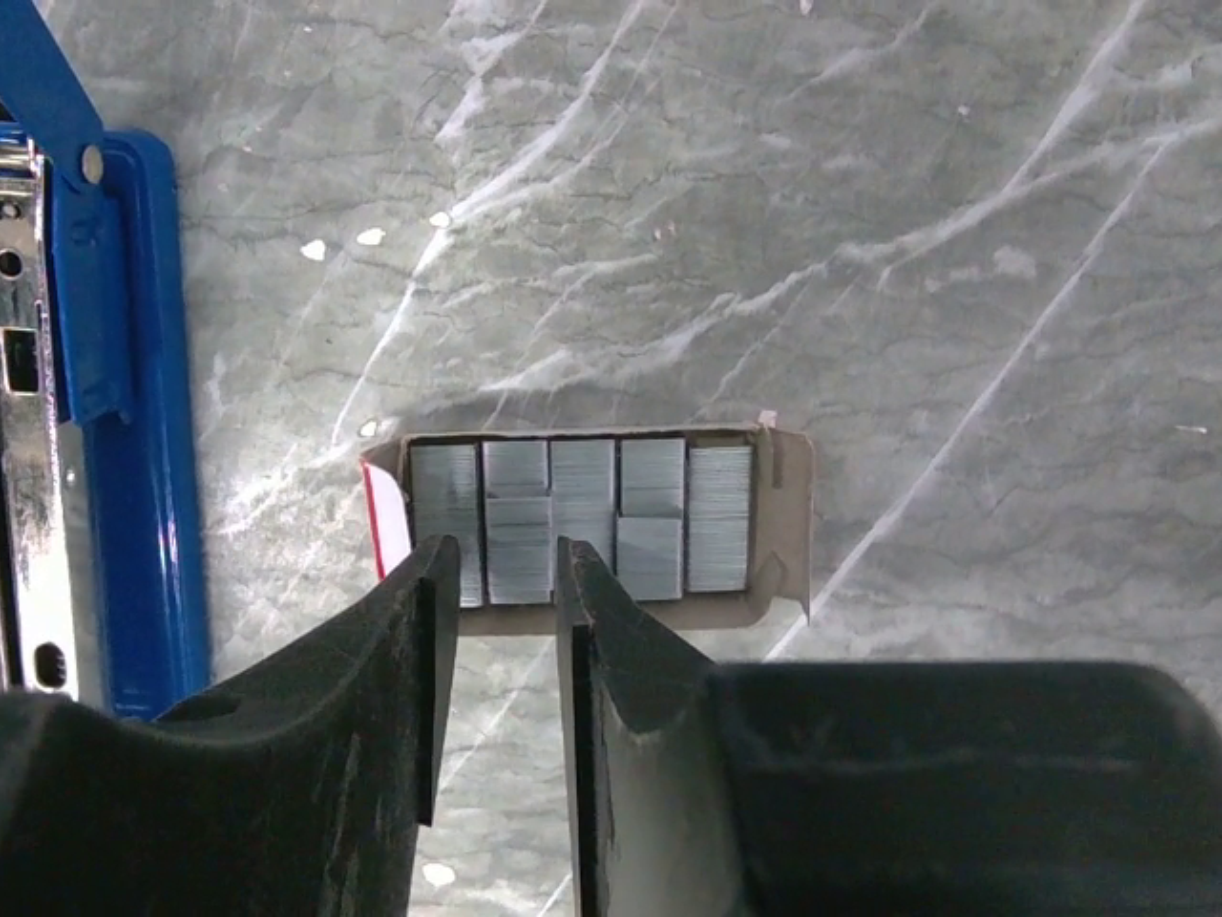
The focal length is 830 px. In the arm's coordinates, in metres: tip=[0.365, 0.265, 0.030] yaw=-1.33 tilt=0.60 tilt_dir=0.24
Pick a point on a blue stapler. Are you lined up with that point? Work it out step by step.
Blue stapler: pixel (54, 218)
Where the gripper would land if lowered vertically: (508, 534)
Offset right in the picture ≈ -0.069 m
Offset up in the picture ≈ 0.060 m
Picture right, in the arm's axes = (cos(yaw), sin(yaw)) = (cos(-1.33), sin(-1.33)) = (0.238, -0.971)
Picture up, in the arm's axes = (-sin(yaw), cos(yaw)) = (0.971, 0.238)
Move = offset right × picture right + offset up × picture up = -0.069 × (0.238, -0.971) + 0.060 × (0.971, 0.238) = (0.042, 0.081) m
Target = tip + move = (0.365, 0.265) + (0.042, 0.081) = (0.407, 0.346) m
Length of the move = √(0.042² + 0.081²) = 0.091 m
Lined up (within 0.02 m)? 0.091 ≥ 0.02, so no
